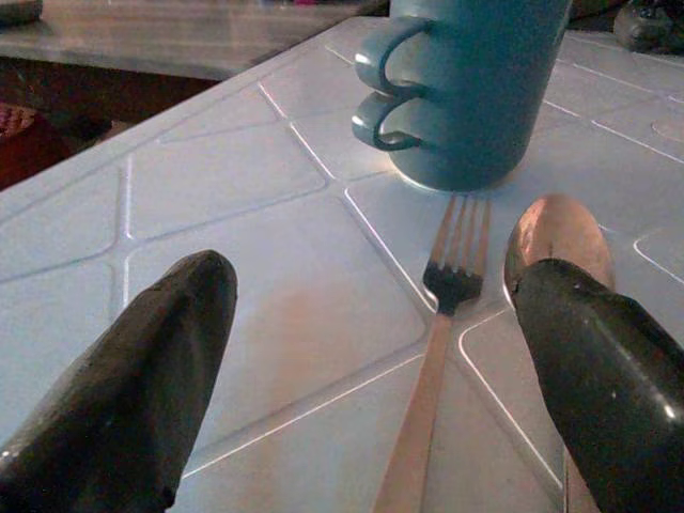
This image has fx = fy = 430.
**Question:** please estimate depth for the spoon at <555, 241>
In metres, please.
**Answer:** 0.144 m

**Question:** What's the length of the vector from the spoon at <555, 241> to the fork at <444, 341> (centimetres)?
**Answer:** 5.1 cm

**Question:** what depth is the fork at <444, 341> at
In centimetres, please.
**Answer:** 13.7 cm

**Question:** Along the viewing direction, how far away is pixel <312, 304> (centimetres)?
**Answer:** 15.2 cm

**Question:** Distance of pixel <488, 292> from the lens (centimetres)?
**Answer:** 15.5 cm

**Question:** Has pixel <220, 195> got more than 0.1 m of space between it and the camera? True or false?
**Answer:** true

